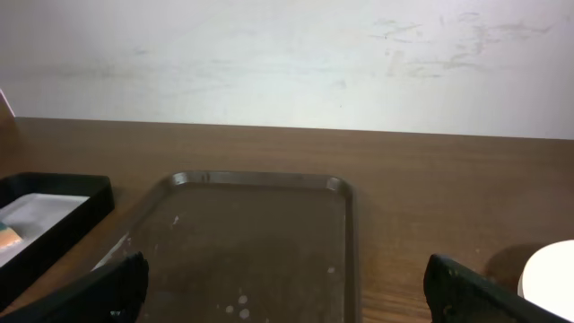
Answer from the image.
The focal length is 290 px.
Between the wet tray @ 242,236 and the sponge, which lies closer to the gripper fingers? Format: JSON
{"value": "wet tray"}
